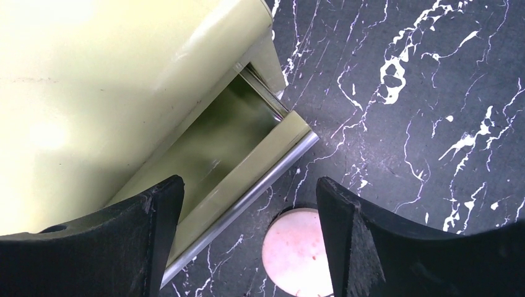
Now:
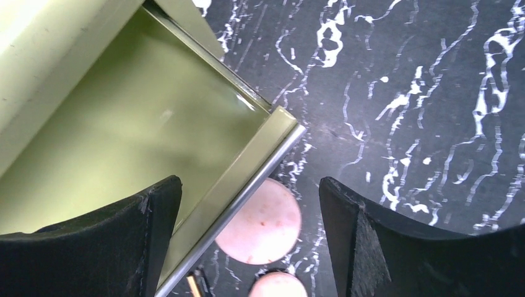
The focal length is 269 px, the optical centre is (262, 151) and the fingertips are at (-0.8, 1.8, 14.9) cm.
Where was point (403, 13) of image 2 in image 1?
[474, 51]
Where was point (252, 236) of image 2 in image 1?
[302, 268]
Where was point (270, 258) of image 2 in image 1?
[320, 294]
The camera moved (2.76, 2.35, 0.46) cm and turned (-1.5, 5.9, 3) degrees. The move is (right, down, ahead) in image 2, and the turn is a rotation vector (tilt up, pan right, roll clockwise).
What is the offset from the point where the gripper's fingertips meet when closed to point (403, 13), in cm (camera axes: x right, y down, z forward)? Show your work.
Match in image 1: (474, 51)
Lens distortion: small
Corrected for the turn = (474, 51) rotated by (1.5, -5.9, -3) degrees = (429, 41)
Shift in y = 41 - 13 = 28 px
Pixels from centre = 41 - 151 = -110 px
Depth = (focal length * move down - pixels from centre * move ahead) / shift = (269 * 2.35 - (-110) * 0.46) / 28 = (632.15 - (-50.6)) / 28 = 682.75 / 28 = 24.4 cm
Right of the camera ~ 12.9 cm
Down from the camera ~ -12.7 cm
From the fingertips = (right, down, depth) - fingertips = (12.9, -12.7, 24.4) - (-0.8, 1.8, 14.9) = (13.7, -14.5, 9.5) cm
If I closed now, would that point be between the fingertips? no
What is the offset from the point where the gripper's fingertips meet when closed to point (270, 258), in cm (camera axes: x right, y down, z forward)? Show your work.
Match in image 1: (320, 294)
Lens distortion: small
Corrected for the turn = (320, 294) rotated by (1.5, -5.9, -3) degrees = (298, 280)
Shift in x = 298 - 270 = 28 px
Pixels from centre = 298 - 262 = 36 px
Depth = (focal length * move right - pixels from centre * move ahead) / shift = (269 * 2.76 - 36 * 0.46) / 28 = (742.44 - 16.56) / 28 = 725.88 / 28 = 25.9 cm
Right of the camera = (x - centre x) * depth / focal length = (270 - 262) * 25.9 / 269 = 0.8 cm
Down from the camera = (y - centre y) * depth / focal length = (258 - 151) * 25.9 / 269 = 10.3 cm
From the fingertips = (right, down, depth) - fingertips = (0.8, 10.3, 25.9) - (-0.8, 1.8, 14.9) = (1.6, 8.5, 11.0) cm
If I closed now, would that point be between the fingertips? no
